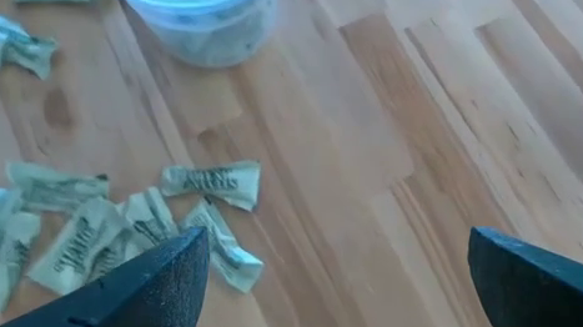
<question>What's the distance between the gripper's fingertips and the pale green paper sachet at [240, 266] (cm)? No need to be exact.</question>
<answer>roughly 14 cm</answer>
